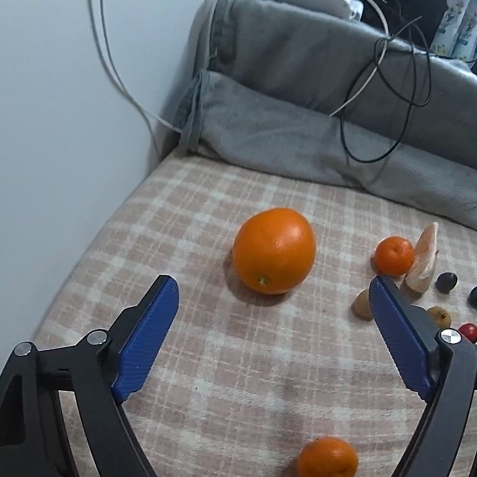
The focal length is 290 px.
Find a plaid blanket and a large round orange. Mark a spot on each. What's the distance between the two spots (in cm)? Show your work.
Plaid blanket: at (252, 376), depth: about 16.7 cm
Large round orange: at (275, 243), depth: about 19.9 cm
Gap across the image: about 9.0 cm
Depth gap = 19.9 - 16.7 = 3.2 cm
Total distance = sqrt(gap across the image^2 + depth gap^2) = sqrt(9.0^2 + 3.2^2) = 9.6 cm
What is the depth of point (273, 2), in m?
0.306
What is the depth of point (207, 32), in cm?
31.6
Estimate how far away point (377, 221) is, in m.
0.331
